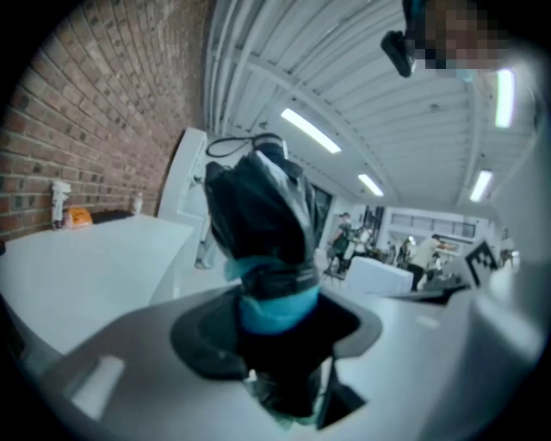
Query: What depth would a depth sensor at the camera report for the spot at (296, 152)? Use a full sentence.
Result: The scene depth at the spot at (296, 152) is 3.18 m.
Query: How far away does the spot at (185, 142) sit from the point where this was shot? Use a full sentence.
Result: Seen from the camera, the spot at (185, 142) lies at a depth of 1.31 m.
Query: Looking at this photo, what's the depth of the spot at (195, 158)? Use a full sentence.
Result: The spot at (195, 158) is at a depth of 1.43 m.
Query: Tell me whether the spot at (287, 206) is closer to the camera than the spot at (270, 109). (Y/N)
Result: Y.
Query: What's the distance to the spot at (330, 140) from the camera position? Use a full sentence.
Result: The estimated depth of the spot at (330, 140) from the camera is 1.85 m.
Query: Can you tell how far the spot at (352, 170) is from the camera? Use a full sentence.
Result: Seen from the camera, the spot at (352, 170) lies at a depth of 3.11 m.
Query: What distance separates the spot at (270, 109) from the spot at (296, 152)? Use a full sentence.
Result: As the crow flies, the spot at (270, 109) to the spot at (296, 152) is 1.44 m.
